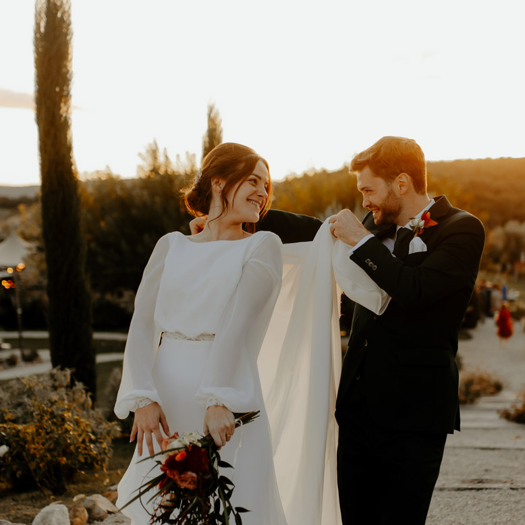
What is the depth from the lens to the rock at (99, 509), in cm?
575.0
